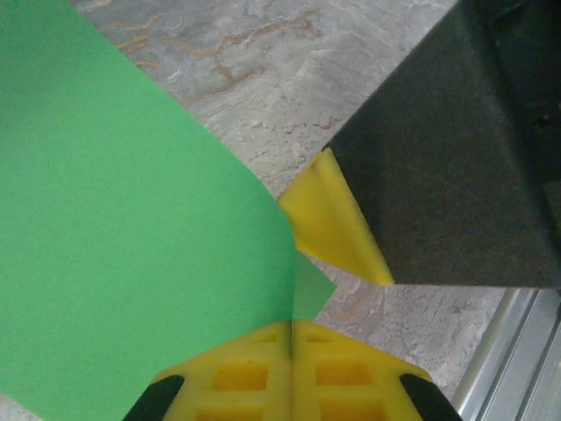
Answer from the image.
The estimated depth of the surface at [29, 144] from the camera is 11.1cm.
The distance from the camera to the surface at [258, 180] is 14.4cm.
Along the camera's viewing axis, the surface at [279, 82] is 15.5cm out.
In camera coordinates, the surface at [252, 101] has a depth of 14.9cm.
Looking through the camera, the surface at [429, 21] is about 20.1cm away.
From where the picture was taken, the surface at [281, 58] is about 15.7cm away.
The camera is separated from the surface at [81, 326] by 11.1cm.
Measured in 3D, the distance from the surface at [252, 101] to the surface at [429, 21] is 12.9cm.
